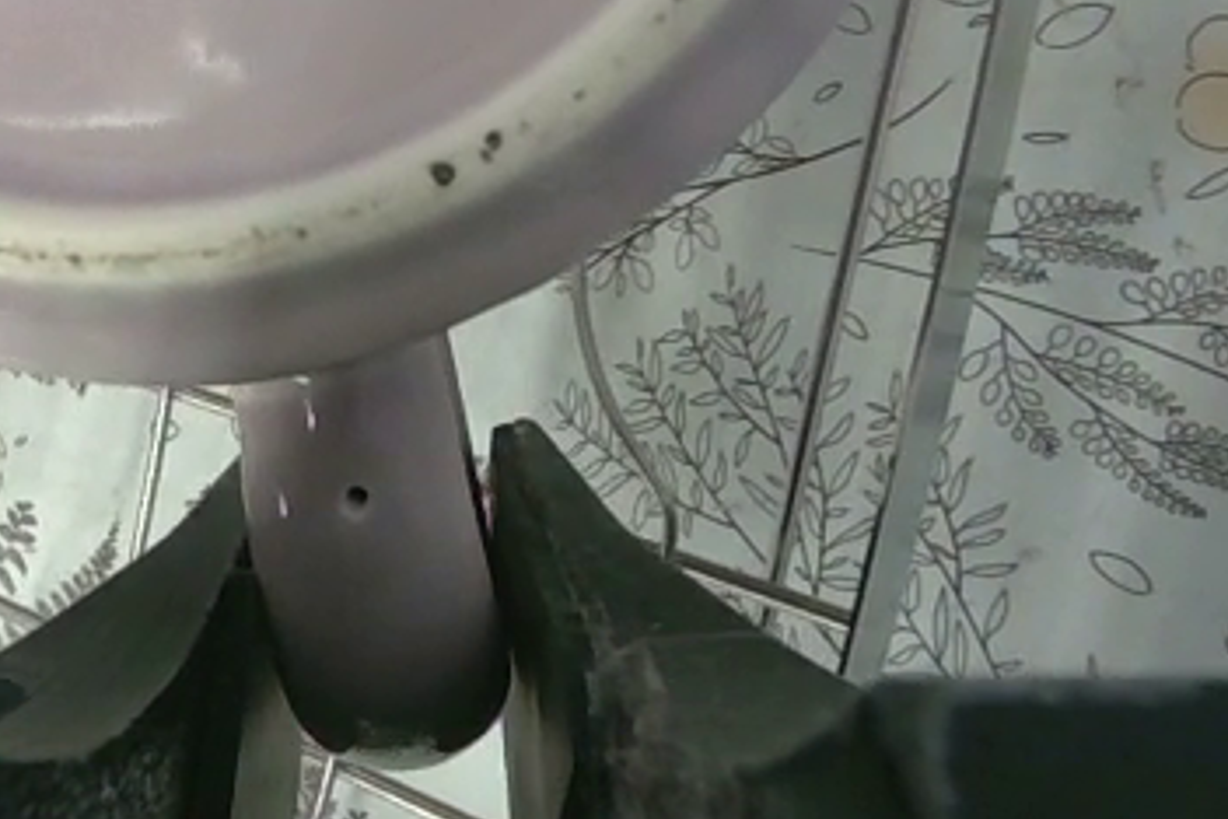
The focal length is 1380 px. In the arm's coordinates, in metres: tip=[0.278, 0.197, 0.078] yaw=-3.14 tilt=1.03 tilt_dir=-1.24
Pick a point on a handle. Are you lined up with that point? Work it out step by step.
Handle: pixel (369, 537)
Where the gripper would land if lowered vertically: (634, 425)
Error right in the picture ≈ 0.017 m, ignoring height (the point only appears left of the landing spot because of the viewpoint)
Error up in the picture ≈ -0.005 m
Picture right, in the arm's axes = (cos(yaw), sin(yaw)) = (cos(-3.14), sin(-3.14)) = (-1.000, -0.002)
Picture up, in the arm's axes = (-sin(yaw), cos(yaw)) = (0.002, -1.000)
Move = error right * picture right + error up * picture up = 0.017 * (-1.000, -0.002) + (-0.005) * (0.002, -1.000) = (-0.017, 0.005) m
Goal = tip + move = (0.278, 0.197) + (-0.017, 0.005) = (0.261, 0.202) m
Length of the move = sqrt((-0.017)^2 + 0.005^2) = 0.018 m
Lined up (within 0.02 m)? 0.018 < 0.02, so yes
